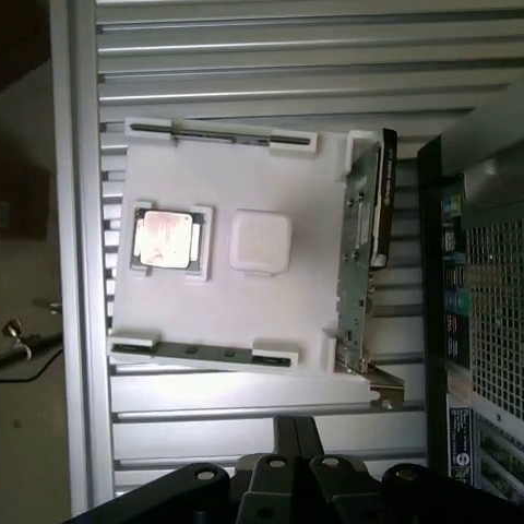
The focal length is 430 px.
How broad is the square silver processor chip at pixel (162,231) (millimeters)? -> I'd say 44 millimeters.
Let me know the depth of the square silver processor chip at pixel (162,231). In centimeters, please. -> Estimated at 33.1 centimeters.
